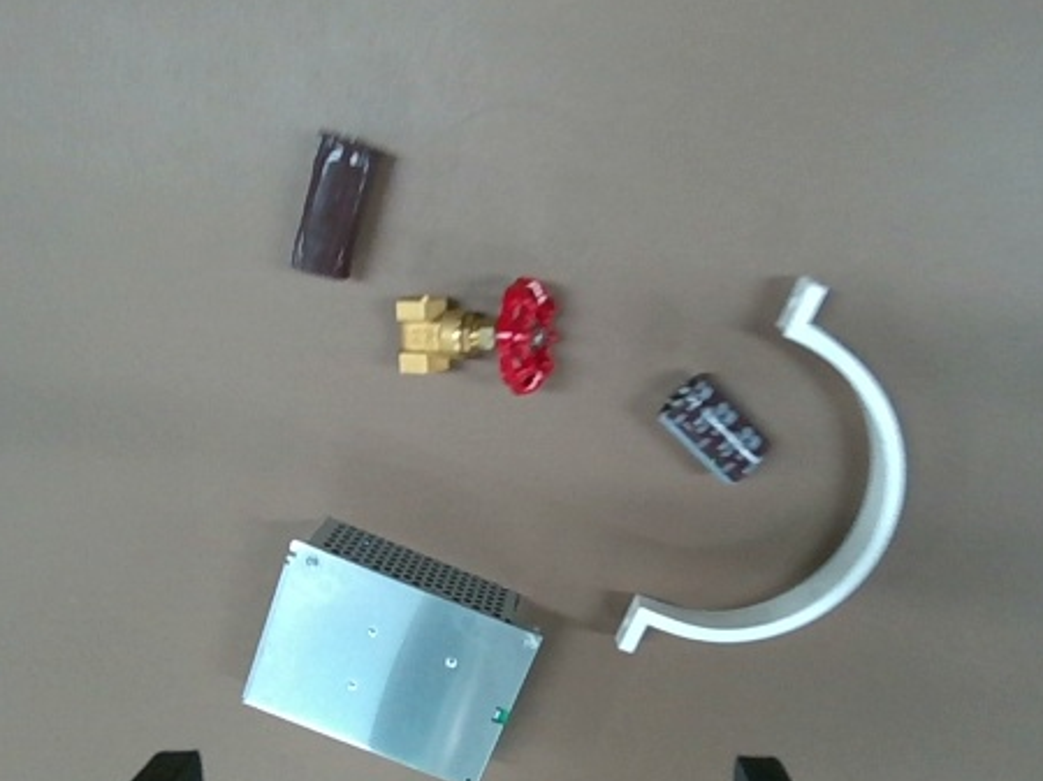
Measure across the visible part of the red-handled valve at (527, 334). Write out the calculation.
True size ≈ 5.0 cm
Endpoints: (527, 279), (527, 392)
Apparent size = 392 - 279 = 113 px
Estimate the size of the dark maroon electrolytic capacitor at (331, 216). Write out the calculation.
True size ≈ 6.1 cm
Endpoints: (315, 272), (355, 139)
Apparent size = √((355 - 315)² + (272 - 139)²) = 139 px
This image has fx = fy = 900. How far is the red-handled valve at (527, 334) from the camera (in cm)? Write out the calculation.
Distance from the camera = focal length · true size / apparent size = 900 · 5.0 / 113 = 39.8 cm
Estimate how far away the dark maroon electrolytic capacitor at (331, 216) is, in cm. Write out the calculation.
Distance from the camera = focal length · true size / apparent size = 900 · 6.1 / 139 = 39.5 cm
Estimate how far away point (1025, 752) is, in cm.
47.2
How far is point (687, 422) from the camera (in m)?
0.413
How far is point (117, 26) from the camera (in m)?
0.405
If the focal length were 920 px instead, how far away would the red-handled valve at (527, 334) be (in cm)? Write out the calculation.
Distance from the camera = focal length · true size / apparent size = 920 · 5.0 / 113 = 40.7 cm
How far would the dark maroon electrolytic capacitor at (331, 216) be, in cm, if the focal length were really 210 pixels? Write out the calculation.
Distance from the camera = focal length · true size / apparent size = 210 · 6.1 / 139 = 9.2 cm
